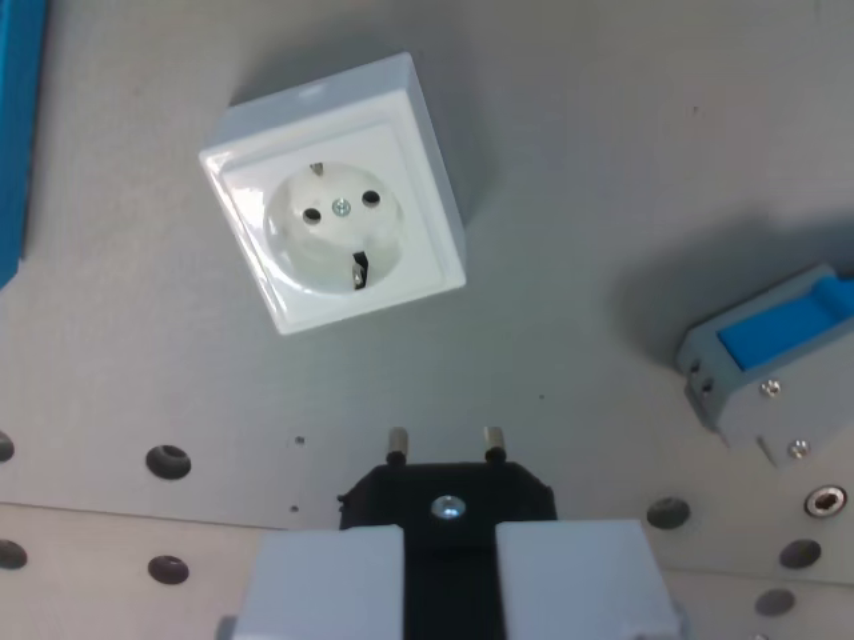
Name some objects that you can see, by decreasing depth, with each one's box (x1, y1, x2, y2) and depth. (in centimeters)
1. blue plastic part: [718, 276, 854, 371]; 28.1 cm
2. gray and blue device: [677, 265, 854, 465]; 26.5 cm
3. blue plastic part: [0, 0, 47, 288]; 26.5 cm
4. white power socket: [200, 53, 466, 333]; 24.1 cm

